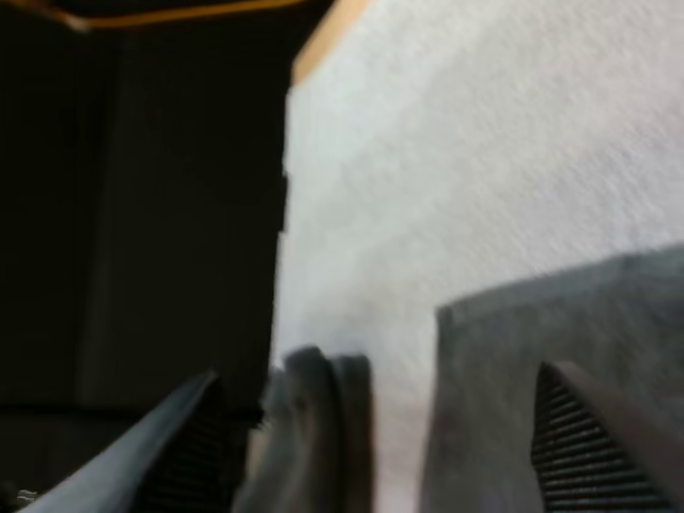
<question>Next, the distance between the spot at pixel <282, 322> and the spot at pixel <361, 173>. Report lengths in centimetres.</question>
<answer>Around 21.0 centimetres.</answer>
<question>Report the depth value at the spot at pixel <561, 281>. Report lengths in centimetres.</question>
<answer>Around 31.9 centimetres.</answer>
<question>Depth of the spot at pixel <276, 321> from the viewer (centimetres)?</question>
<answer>Around 71.1 centimetres.</answer>
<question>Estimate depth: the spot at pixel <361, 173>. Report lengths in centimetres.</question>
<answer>Around 55.6 centimetres.</answer>
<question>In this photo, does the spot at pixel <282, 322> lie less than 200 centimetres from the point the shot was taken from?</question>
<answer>Yes.</answer>
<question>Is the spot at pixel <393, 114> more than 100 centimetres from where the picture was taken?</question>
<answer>No.</answer>
